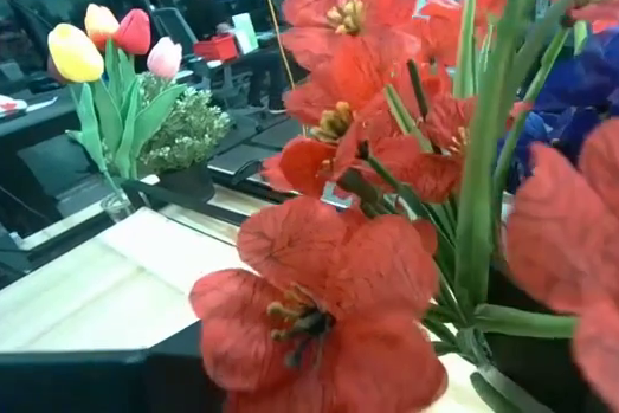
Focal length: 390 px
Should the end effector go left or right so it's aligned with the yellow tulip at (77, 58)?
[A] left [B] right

[A]

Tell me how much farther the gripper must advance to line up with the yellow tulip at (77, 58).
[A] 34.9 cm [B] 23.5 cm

[B]

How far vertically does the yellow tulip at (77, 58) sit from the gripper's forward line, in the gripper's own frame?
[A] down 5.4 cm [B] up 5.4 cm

[B]

